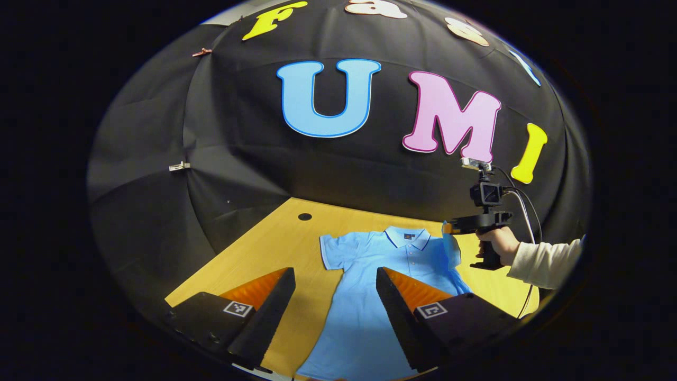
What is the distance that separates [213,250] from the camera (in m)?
0.596

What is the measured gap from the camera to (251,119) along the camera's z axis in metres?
0.516

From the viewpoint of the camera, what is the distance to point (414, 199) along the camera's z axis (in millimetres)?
602

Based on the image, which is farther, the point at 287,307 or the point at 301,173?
the point at 301,173

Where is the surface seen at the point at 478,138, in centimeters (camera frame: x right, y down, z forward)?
(45.4, -20.9, 40.3)

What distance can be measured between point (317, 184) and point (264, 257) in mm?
376

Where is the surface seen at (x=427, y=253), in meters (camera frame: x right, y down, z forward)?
(0.268, 0.210, 0.460)

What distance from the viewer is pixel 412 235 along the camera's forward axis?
1.798ft

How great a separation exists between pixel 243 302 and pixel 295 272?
0.337m

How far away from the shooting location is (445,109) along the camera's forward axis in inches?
15.26

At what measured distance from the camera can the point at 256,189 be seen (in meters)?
0.692

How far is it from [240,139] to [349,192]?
506mm

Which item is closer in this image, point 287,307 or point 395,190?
point 287,307

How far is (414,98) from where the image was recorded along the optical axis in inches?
15.54

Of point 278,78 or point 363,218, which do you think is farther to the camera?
point 363,218

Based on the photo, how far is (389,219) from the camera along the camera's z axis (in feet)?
2.153

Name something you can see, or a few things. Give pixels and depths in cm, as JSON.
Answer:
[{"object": "light blue polo shirt", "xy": [365, 296], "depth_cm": 31.4}, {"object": "light wooden tabletop", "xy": [285, 248], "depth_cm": 45.8}]

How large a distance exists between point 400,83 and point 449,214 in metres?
0.579
